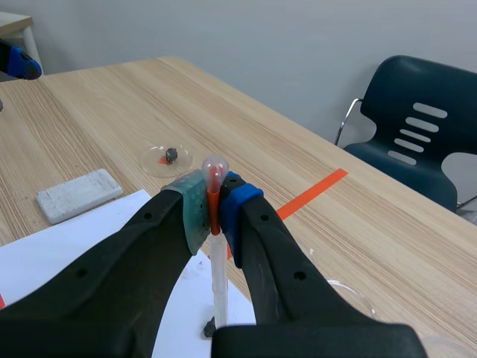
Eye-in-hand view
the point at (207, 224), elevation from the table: 23.1 cm
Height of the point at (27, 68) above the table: 19.4 cm
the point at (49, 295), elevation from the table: 26.7 cm
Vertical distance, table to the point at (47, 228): 0.0 cm
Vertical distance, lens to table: 32.6 cm
